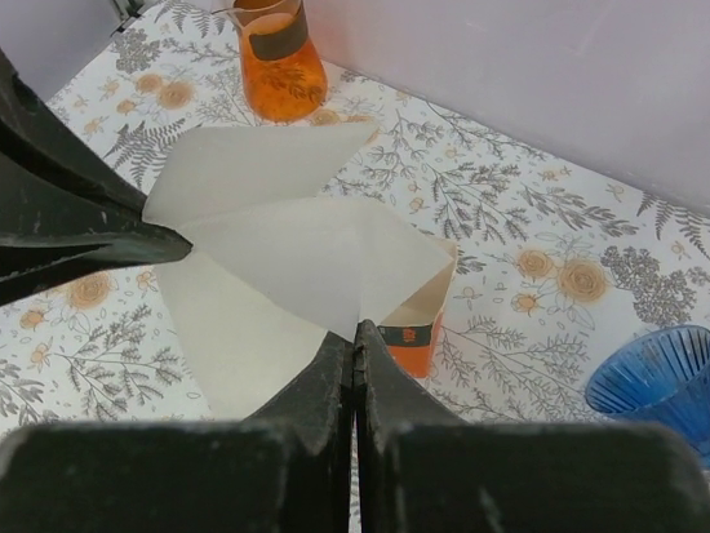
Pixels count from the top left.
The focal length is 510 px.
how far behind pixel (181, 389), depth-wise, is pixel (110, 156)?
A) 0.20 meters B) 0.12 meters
B)
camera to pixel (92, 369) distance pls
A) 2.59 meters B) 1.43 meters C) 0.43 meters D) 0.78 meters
C)
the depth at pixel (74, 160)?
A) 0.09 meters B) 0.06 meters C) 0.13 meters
C)
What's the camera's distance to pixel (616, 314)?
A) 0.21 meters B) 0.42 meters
B)
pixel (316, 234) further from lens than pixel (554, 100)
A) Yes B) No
B)
